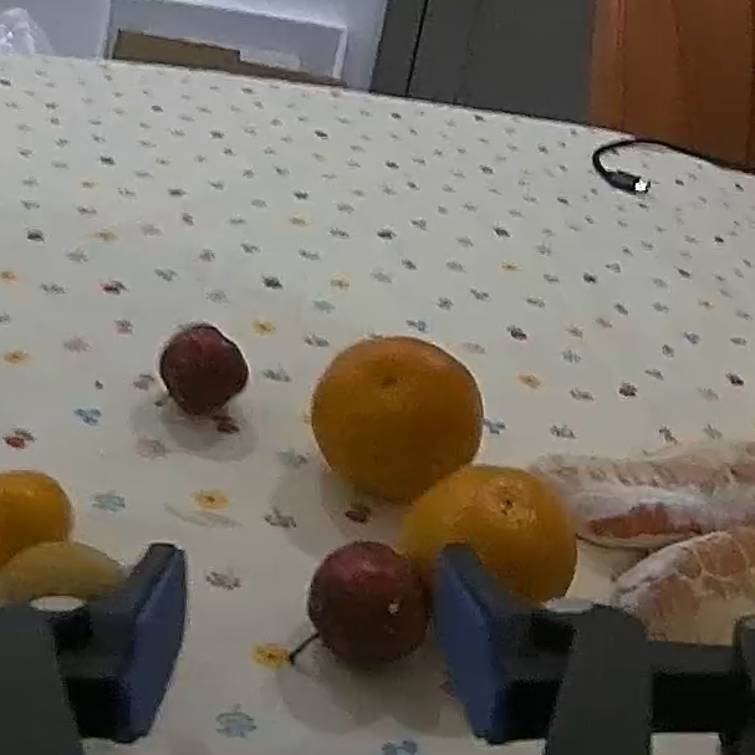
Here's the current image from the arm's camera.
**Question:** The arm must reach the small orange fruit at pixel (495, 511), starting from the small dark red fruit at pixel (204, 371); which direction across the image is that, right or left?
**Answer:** Right.

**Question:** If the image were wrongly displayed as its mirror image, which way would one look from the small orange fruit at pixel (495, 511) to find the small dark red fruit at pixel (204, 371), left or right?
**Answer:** Right.

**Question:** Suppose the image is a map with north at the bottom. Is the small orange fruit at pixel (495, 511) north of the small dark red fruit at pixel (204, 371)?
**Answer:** Yes.

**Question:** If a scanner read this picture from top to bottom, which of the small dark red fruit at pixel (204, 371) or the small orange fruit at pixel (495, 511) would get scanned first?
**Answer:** The small dark red fruit.

